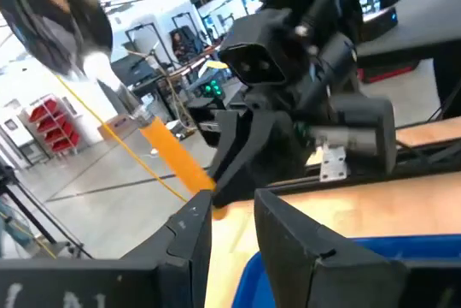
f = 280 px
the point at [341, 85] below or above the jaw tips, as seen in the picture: above
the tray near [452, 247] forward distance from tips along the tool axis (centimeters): 18.7
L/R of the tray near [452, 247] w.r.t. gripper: right
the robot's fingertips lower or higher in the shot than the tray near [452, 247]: higher
